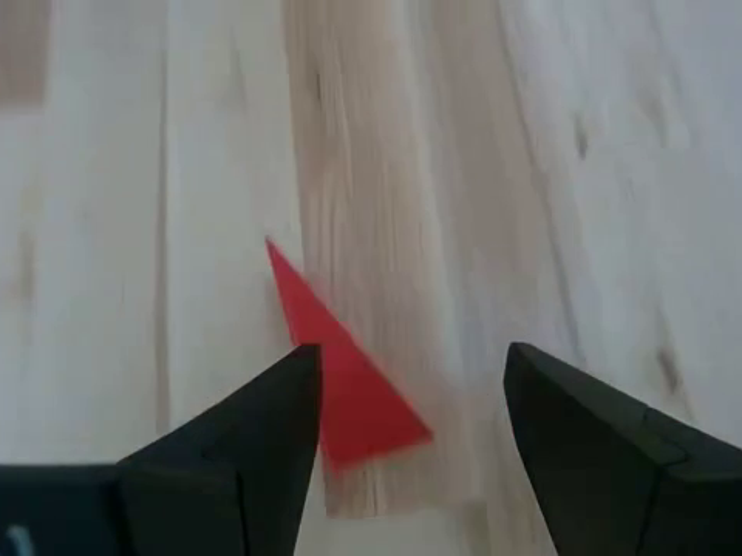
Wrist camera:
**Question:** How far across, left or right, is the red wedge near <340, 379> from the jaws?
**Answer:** 1.9cm left

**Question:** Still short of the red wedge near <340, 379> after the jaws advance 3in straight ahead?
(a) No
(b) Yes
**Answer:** a

